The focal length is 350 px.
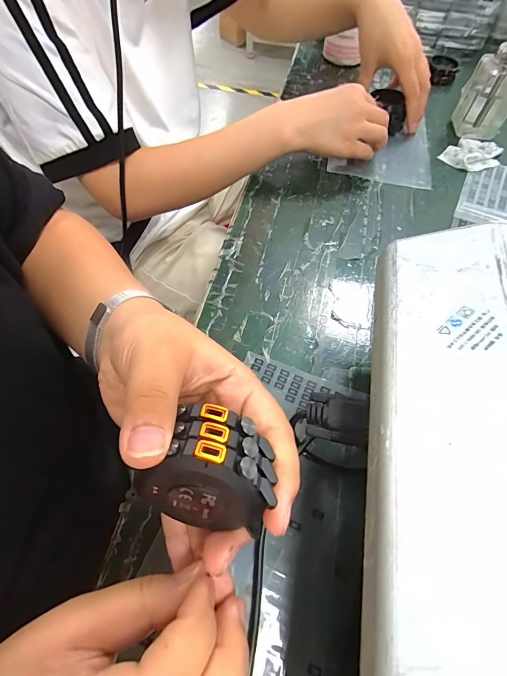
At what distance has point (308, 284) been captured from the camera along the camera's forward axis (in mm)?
351

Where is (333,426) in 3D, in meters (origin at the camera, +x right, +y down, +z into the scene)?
(0.049, 0.054, 0.214)

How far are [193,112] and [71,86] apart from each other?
1.063 feet

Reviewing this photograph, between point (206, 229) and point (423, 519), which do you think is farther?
point (206, 229)

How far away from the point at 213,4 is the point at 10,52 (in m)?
0.368

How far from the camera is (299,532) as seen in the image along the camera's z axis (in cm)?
23.6

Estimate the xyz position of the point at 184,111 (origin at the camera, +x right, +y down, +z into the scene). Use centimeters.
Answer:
(-11.9, -39.0, 61.0)

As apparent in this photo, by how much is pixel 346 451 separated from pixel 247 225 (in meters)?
0.253

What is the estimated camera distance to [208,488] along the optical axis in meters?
0.123

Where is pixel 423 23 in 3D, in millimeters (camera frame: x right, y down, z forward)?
(295, -545, 616)

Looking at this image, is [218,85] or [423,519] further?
[218,85]

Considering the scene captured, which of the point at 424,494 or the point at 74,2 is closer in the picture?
the point at 424,494

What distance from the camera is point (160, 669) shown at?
105 millimetres

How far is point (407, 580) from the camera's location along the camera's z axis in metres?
0.122

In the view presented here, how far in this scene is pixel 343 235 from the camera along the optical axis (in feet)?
1.270

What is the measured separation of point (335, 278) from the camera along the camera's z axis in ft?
1.164

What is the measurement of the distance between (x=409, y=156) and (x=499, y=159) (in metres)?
0.117

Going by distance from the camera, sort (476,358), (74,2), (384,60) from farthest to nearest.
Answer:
(384,60), (74,2), (476,358)

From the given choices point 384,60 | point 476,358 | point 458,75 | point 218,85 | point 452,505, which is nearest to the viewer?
point 452,505

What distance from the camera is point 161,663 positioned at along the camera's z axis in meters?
0.106

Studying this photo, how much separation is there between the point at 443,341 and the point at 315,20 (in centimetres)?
58.6

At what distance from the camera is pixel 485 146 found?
0.484 meters

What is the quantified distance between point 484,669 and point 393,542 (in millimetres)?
38
